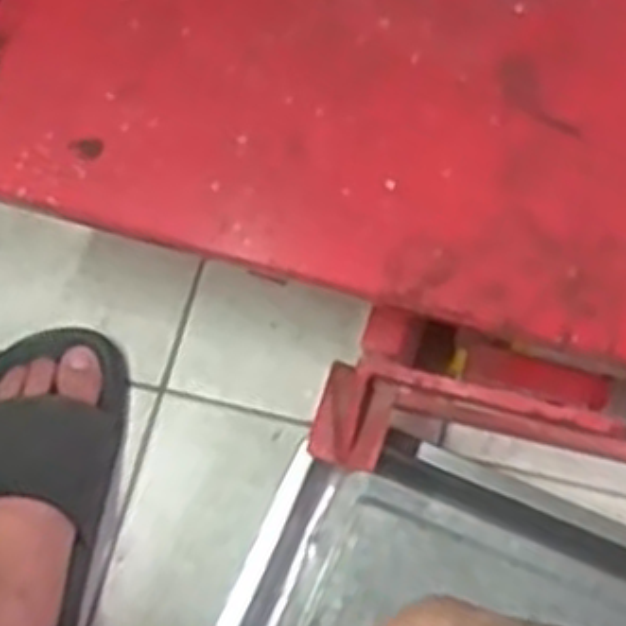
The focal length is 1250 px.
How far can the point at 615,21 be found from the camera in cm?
78.4

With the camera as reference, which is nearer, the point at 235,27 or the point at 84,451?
the point at 235,27

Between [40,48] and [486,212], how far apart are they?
1.047ft

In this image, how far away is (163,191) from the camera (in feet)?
2.542

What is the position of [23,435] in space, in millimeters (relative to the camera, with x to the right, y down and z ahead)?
(-194, 82, 881)

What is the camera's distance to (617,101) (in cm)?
76.4

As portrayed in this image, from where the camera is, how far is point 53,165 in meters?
0.788

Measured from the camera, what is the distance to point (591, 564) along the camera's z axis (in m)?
0.852

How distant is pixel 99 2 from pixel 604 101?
1.123ft

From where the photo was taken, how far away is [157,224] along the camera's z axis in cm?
77.1

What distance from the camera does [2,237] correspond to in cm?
97.3

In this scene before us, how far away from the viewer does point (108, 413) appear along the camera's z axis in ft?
2.984

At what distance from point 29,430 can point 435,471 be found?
278mm

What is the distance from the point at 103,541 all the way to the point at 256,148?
1.015 feet

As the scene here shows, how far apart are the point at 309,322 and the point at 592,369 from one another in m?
0.209

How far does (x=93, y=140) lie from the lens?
791mm

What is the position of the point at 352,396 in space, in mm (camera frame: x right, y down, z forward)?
(25, 50, 778)

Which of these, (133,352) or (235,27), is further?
(133,352)

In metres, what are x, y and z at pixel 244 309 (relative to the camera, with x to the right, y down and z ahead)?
(-0.049, -0.004, 0.932)

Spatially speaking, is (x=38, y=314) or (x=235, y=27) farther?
(x=38, y=314)

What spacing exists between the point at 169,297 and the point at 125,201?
0.173m
